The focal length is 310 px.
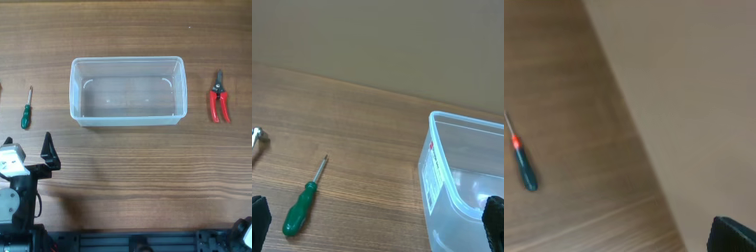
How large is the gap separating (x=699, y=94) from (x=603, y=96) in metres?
0.189

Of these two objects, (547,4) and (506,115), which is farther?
(547,4)

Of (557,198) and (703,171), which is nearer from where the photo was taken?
(557,198)

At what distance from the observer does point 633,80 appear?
651mm

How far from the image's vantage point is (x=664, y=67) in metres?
0.589

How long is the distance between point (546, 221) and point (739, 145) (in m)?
0.322

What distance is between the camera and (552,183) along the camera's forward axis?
52.1 centimetres

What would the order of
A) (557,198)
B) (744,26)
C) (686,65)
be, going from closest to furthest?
(744,26) < (557,198) < (686,65)

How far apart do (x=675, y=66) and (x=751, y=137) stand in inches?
6.64

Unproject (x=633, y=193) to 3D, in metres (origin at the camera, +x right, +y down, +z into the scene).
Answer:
(0.003, 0.123, 0.592)

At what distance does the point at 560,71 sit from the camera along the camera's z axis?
610mm

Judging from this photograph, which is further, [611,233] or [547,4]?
[547,4]

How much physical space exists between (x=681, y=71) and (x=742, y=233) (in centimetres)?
49.5

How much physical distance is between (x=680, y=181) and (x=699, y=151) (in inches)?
2.89

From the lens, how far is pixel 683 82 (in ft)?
1.861

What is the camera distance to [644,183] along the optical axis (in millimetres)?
612

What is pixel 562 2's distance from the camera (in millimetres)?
680

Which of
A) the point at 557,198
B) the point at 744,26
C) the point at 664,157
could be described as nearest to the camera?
the point at 744,26

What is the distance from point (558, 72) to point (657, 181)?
0.288 metres

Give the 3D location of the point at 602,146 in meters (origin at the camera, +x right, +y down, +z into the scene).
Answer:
(-0.054, 0.038, 0.596)

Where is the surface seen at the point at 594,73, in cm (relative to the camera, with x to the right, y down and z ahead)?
(-7.5, -11.0, 65.0)

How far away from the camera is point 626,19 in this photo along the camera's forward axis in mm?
637

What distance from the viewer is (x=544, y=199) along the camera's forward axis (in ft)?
1.653
